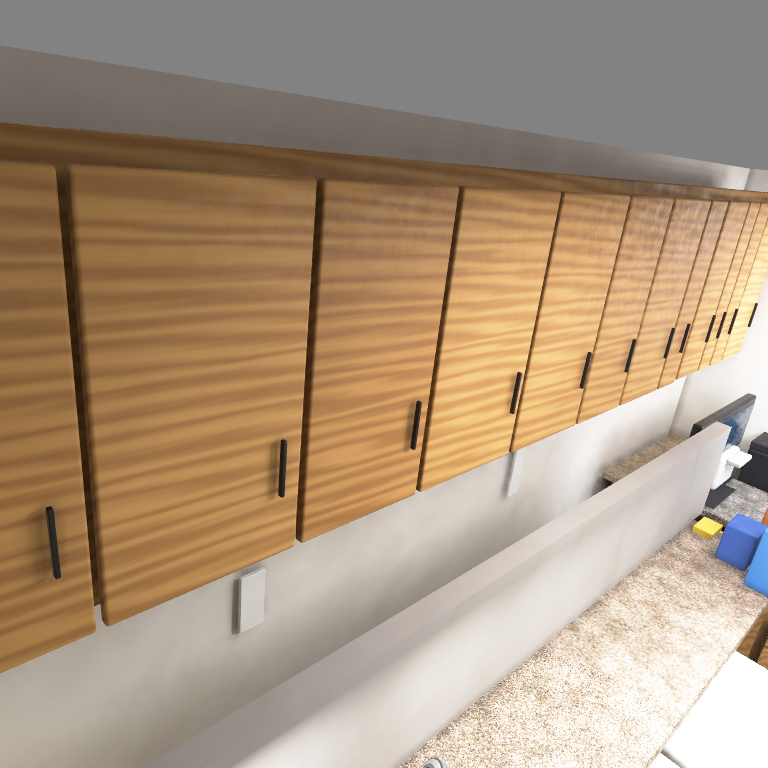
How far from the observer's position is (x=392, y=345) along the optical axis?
1.462 m

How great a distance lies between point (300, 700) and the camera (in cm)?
126.7

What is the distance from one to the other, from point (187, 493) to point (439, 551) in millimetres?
1761

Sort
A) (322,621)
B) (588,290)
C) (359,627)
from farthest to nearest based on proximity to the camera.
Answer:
(359,627) > (322,621) > (588,290)

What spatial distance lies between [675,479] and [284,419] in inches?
76.96

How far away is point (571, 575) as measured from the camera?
6.894 feet

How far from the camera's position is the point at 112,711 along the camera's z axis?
177.1cm

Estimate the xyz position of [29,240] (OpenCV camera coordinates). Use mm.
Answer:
(-503, -204, 863)

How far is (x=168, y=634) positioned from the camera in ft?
5.964

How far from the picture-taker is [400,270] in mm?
1394

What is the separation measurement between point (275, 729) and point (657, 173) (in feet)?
9.450

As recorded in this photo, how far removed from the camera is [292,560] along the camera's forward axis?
2.086 meters

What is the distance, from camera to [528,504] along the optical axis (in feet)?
10.561

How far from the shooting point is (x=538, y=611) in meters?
2.002

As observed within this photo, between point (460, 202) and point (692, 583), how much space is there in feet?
6.633

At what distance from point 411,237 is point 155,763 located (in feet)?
3.819

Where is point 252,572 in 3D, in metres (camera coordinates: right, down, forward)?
(-0.419, 0.601, 1.941)

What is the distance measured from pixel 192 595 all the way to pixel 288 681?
25.24 inches

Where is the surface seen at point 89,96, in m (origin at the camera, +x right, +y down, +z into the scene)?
(-0.583, -0.569, 1.204)

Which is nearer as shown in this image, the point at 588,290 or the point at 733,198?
the point at 588,290

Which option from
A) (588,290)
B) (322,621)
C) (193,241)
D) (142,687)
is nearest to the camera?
(193,241)

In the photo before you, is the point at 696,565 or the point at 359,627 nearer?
the point at 359,627

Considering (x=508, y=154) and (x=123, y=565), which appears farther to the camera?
(x=508, y=154)
